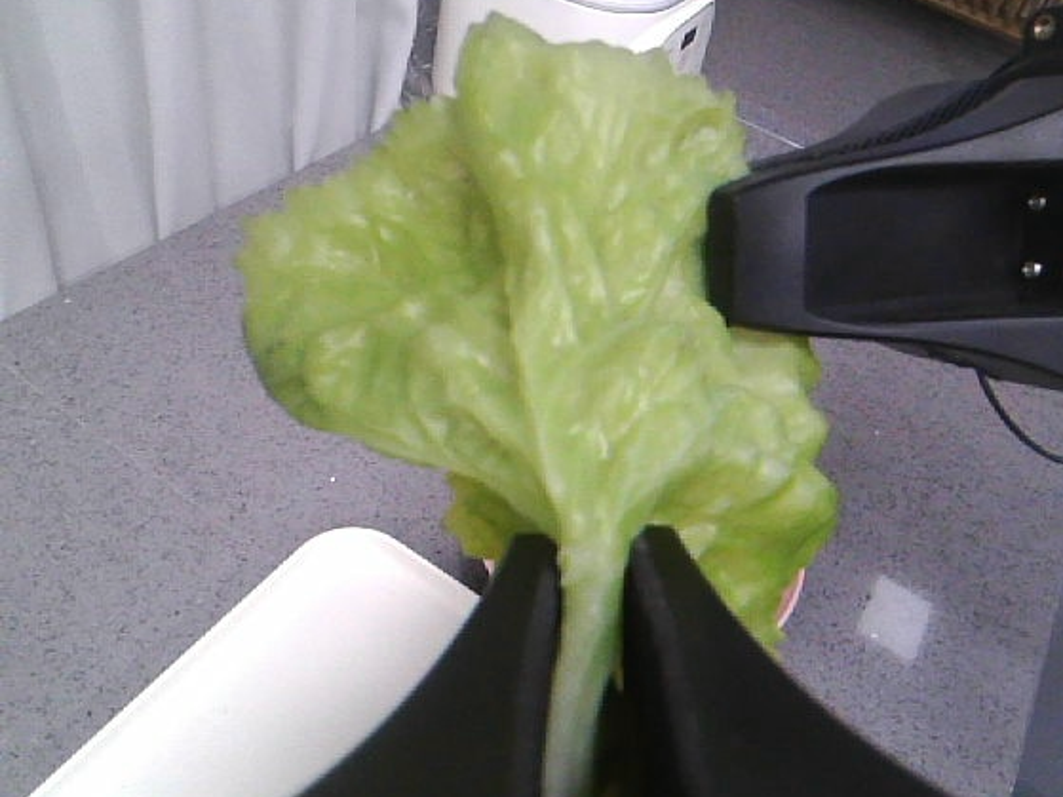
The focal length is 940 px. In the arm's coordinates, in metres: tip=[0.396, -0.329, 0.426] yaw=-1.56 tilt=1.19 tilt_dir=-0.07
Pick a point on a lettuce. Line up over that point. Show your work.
Lettuce: pixel (552, 303)
Where the gripper would land: (585, 591)
Error right in the image ≈ -0.009 m
Error up in the image ≈ 0.026 m
Image right, in the arm's axes = (cos(yaw), sin(yaw)) = (cos(-1.56), sin(-1.56)) = (0.011, -1.000)
Image up, in the arm's axes = (-sin(yaw), cos(yaw)) = (1.000, 0.011)
Move = error right · image right + error up · image up = -0.009 · (0.011, -1.000) + 0.026 · (1.000, 0.011) = (0.026, 0.009) m
Goal = tip + move = (0.396, -0.329) + (0.026, 0.009) = (0.422, -0.320) m
Distance to move = √(0.026² + 0.009²) = 0.028 m
Lined up before moving (within 0.02 m)? 0.028 ≥ 0.02, so no
